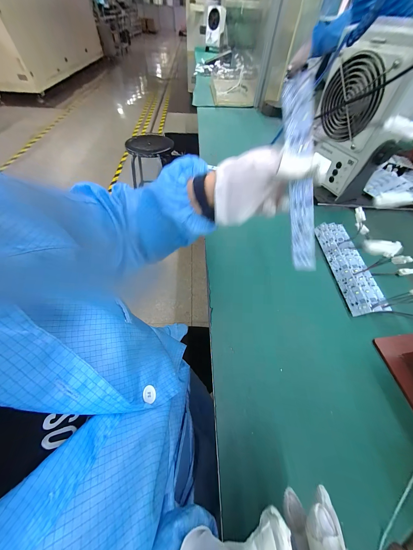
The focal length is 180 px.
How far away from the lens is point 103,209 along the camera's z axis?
281 millimetres

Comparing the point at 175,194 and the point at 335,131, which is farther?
the point at 335,131

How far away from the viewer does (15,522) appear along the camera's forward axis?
0.10m

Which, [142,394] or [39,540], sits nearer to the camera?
[39,540]

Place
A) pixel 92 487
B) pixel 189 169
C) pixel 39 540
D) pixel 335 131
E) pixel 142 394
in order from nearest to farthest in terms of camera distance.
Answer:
pixel 39 540
pixel 92 487
pixel 142 394
pixel 189 169
pixel 335 131

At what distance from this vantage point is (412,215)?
46.7 cm

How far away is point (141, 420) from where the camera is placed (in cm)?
19.6

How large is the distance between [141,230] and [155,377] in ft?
0.71

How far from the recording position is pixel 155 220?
26.7 centimetres

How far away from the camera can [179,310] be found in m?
1.07

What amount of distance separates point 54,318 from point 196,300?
3.181 ft

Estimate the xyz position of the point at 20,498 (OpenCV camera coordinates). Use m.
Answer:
(-0.109, 0.131, 0.105)

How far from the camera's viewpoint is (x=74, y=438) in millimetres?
143

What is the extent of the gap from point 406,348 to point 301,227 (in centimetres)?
23.0

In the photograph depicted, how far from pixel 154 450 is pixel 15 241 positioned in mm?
231

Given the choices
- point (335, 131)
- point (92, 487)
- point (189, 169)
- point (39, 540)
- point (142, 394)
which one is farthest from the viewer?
point (335, 131)

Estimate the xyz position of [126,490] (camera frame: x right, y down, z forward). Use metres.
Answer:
(-0.066, 0.177, 0.147)

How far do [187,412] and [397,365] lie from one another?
32.9 centimetres

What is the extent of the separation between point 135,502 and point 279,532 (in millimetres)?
106

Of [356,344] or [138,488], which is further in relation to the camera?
[356,344]

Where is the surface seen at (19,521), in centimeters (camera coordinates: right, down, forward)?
(-10.7, 14.2, 10.3)

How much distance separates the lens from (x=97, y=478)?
0.15 metres

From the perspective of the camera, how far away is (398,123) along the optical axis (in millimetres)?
153
